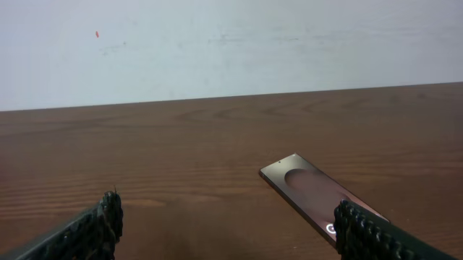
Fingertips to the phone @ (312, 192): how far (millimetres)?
~250 mm
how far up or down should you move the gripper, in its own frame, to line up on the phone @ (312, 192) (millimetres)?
down by 142 mm
